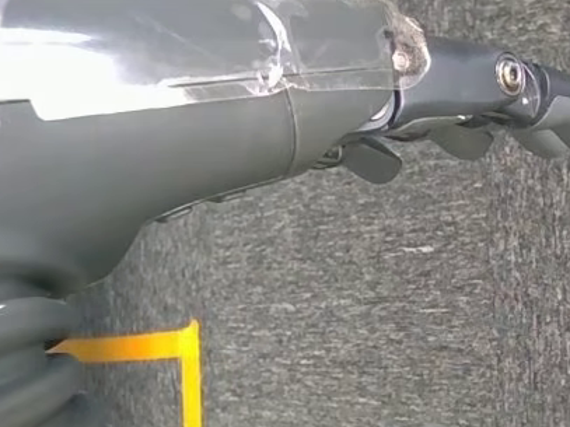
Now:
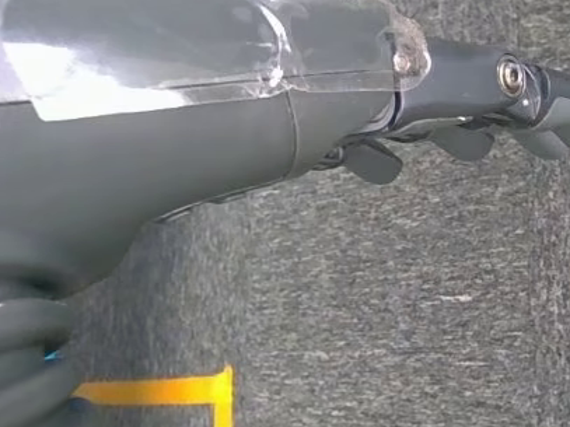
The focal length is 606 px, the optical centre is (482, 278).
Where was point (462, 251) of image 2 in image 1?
[423, 204]
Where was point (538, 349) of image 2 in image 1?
[497, 295]
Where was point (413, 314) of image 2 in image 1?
[377, 265]
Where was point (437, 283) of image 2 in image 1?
[400, 235]
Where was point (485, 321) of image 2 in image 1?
[446, 270]
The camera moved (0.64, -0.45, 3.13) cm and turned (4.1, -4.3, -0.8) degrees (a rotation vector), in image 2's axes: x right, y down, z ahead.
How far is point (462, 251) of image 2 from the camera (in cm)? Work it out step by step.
In image 1: (423, 204)
Lens distortion: small
Corrected for the turn = (423, 204) rotated by (-4.1, 4.3, 0.8) degrees = (470, 247)
Disparity in x = 470 - 462 = 8 px, too small to triangulate
Depth by eye: about 53.8 cm
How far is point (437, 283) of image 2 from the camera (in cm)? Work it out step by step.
In image 1: (400, 235)
Lens distortion: small
Corrected for the turn = (400, 235) rotated by (-4.1, 4.3, 0.8) degrees = (446, 278)
Disparity in x = 446 - 437 = 9 px, too small to triangulate
Depth by eye: about 54.5 cm
